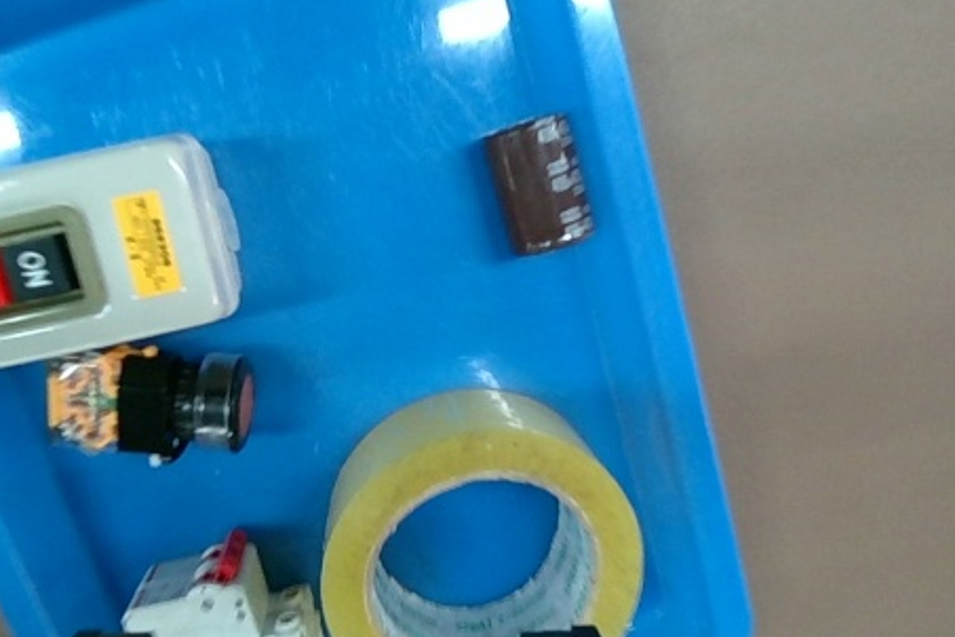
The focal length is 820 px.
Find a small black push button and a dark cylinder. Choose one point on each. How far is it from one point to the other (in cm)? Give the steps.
Small black push button: at (163, 401), depth ≈ 27.9 cm
Dark cylinder: at (540, 188), depth ≈ 26.8 cm
Gap in the image plane ≈ 14.5 cm
Depth gap = 27.9 - 26.8 = 1.1 cm
Straight-line distance = sqrt(gap in the image plane^2 + depth gap^2) = sqrt(14.5^2 + 1.1^2) = 14.5 cm
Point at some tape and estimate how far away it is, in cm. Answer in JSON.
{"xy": [382, 591], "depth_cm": 30.9}
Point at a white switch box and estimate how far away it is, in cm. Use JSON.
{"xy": [45, 262], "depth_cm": 24.1}
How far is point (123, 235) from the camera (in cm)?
24.2
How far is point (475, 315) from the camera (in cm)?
30.5
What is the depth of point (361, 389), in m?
0.311
